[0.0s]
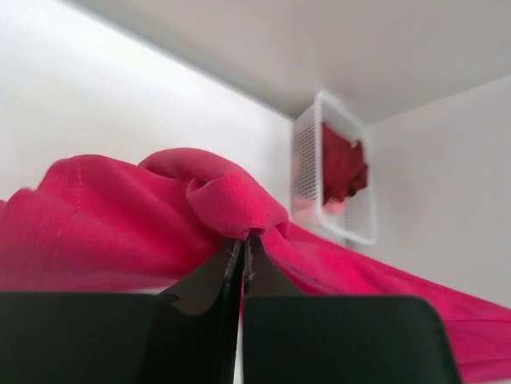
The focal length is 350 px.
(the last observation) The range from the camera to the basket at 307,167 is 31.6 inches.
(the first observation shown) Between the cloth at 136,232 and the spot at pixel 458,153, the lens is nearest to the cloth at 136,232.
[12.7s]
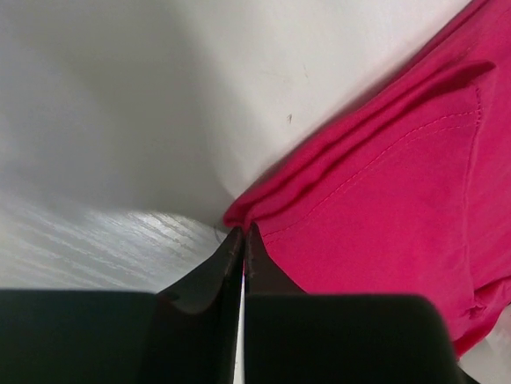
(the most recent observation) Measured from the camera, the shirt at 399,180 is 7.1 inches away.
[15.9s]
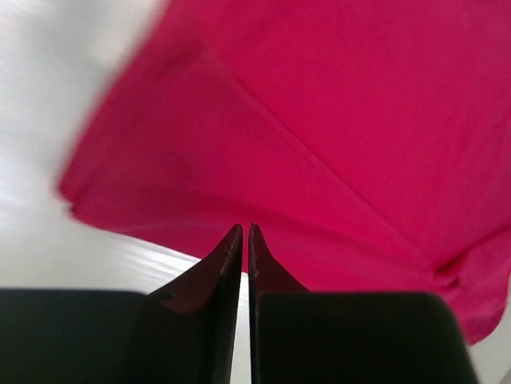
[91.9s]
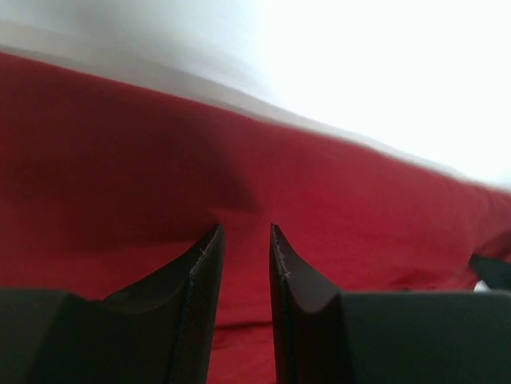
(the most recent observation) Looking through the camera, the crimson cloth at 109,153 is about 4.4 inches away.
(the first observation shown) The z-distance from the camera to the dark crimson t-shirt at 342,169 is 34.5 inches.
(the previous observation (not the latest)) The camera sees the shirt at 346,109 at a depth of 10.4 inches.
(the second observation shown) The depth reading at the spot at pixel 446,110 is 6.3 inches.
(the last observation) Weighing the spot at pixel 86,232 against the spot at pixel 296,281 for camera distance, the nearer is the spot at pixel 296,281.
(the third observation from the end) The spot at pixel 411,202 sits 7.8 inches from the camera.
